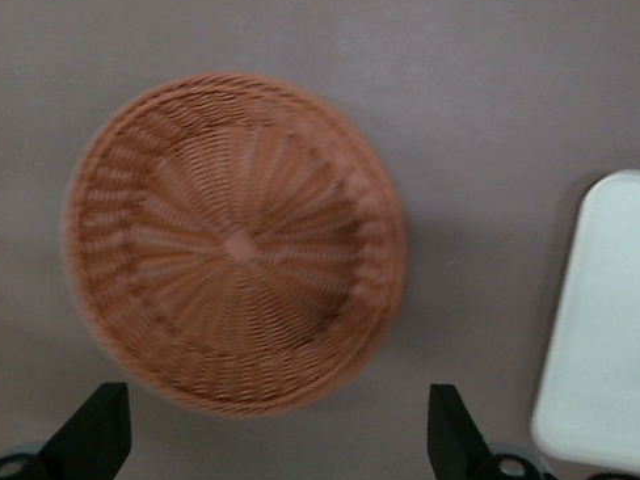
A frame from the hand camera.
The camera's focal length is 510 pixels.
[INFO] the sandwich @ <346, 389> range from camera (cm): not found
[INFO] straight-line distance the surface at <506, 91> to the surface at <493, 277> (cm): 16.3
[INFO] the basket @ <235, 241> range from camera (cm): 46.7
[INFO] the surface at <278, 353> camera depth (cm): 48.1
